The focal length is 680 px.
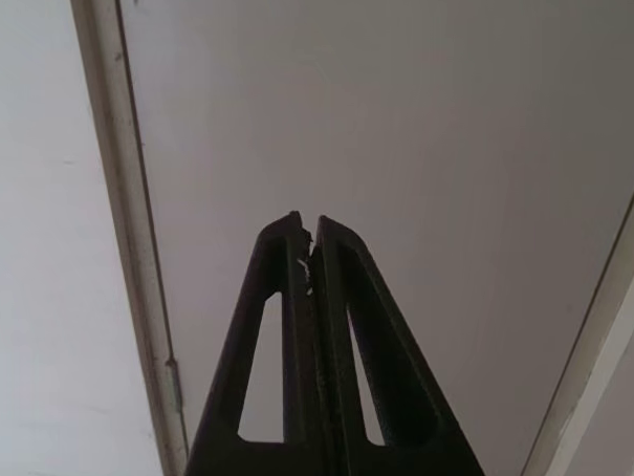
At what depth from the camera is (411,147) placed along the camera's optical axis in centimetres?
69.8

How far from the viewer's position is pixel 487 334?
84.4 centimetres

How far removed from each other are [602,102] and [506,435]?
0.495 meters

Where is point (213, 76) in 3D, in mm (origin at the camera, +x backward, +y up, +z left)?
(-662, 157, 102)

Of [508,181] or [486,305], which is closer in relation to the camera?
[508,181]

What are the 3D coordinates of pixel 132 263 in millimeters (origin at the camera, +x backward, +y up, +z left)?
(-797, -30, 220)

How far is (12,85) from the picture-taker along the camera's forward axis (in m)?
0.637

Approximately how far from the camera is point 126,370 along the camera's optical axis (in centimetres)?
87.7

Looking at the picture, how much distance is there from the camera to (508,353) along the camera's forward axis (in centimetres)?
86.2

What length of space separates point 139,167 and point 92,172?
0.175ft

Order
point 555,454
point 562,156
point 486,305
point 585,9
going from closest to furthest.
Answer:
1. point 585,9
2. point 562,156
3. point 486,305
4. point 555,454

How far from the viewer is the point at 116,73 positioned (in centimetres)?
66.5

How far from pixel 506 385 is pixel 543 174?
314 mm

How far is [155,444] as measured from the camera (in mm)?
969

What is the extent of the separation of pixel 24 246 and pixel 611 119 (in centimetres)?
62.6

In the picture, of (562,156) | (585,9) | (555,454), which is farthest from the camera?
(555,454)

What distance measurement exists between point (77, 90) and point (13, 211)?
0.176m

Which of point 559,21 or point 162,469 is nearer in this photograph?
point 559,21

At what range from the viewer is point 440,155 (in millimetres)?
701

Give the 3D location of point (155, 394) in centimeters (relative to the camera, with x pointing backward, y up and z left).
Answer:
(-92.3, -21.7, 22.5)

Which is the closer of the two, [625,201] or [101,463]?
[625,201]

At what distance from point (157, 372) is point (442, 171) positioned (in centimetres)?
47.2

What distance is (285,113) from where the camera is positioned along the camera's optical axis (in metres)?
0.681
